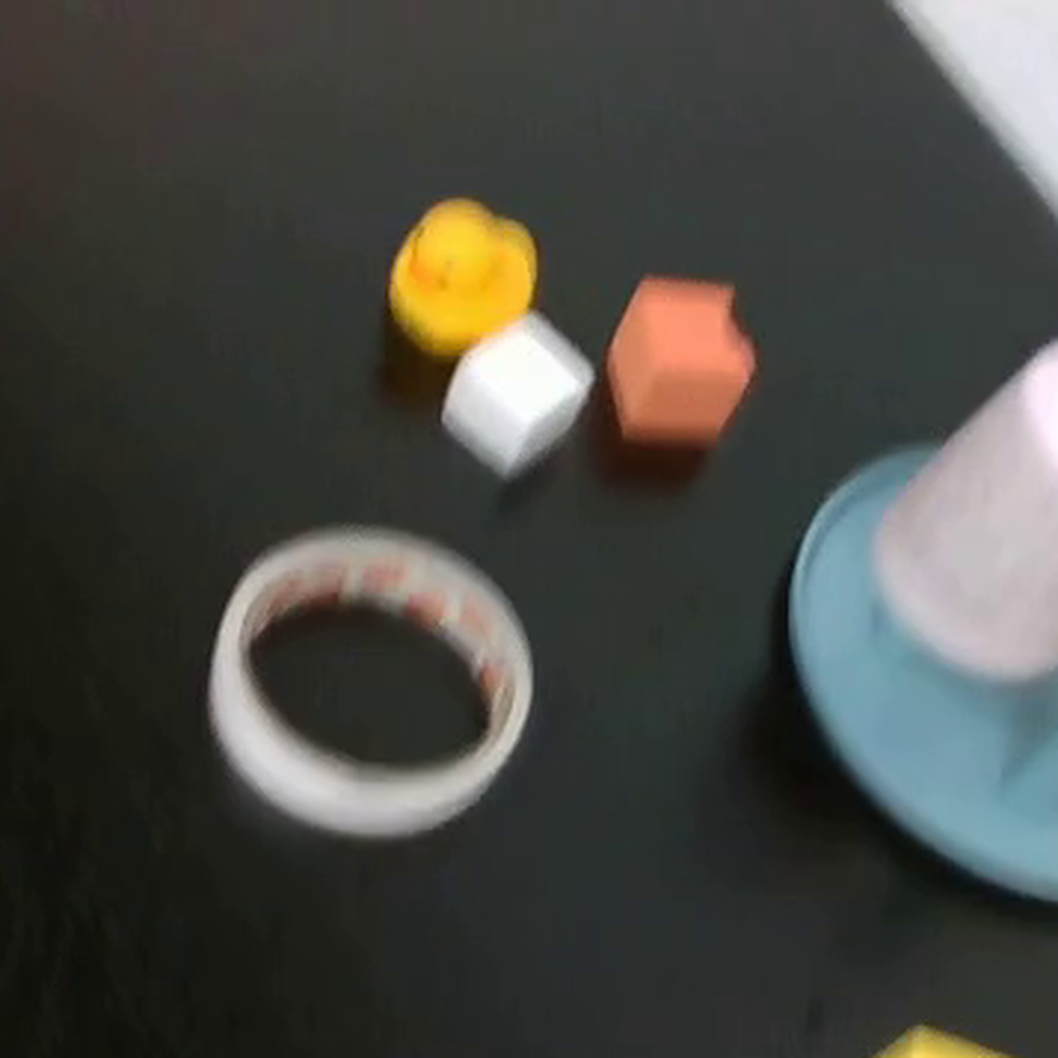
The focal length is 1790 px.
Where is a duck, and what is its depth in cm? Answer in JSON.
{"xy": [463, 274], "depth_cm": 59.8}
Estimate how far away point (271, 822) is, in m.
0.490
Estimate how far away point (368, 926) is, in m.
0.485
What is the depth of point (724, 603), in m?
0.583
